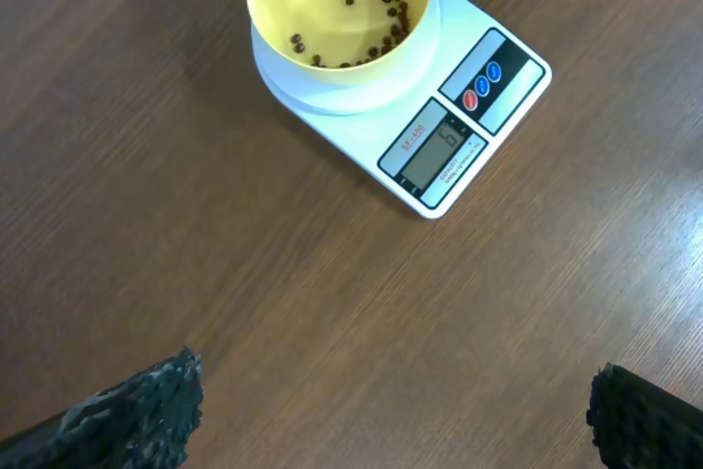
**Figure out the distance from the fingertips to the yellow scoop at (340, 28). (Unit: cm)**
About 28.6 cm.

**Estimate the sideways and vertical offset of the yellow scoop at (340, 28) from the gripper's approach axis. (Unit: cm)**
Left 4.6 cm and up 7.3 cm.

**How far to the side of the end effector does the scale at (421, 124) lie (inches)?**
Right 0.5 in.

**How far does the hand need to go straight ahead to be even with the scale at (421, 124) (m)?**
About 0.250 m.

